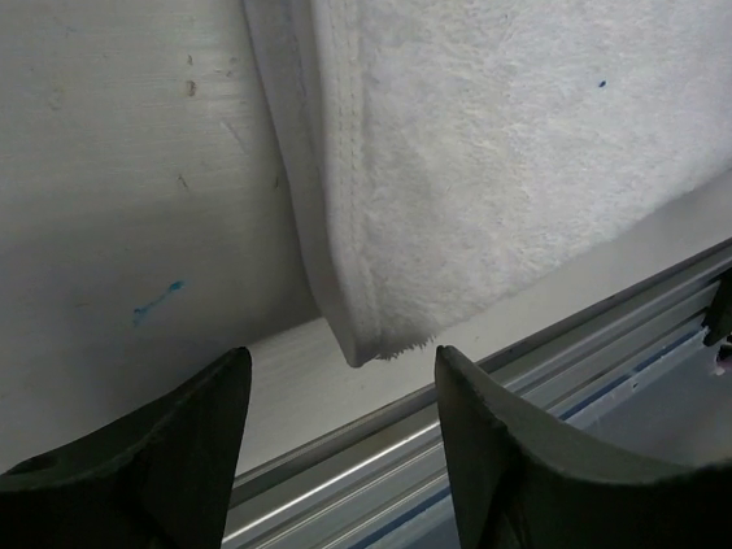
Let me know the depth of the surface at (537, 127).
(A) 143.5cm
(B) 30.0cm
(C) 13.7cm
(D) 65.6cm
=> (C) 13.7cm
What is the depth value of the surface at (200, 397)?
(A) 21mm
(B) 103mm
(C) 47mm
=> (B) 103mm
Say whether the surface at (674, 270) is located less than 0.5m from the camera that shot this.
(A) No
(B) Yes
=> (B) Yes
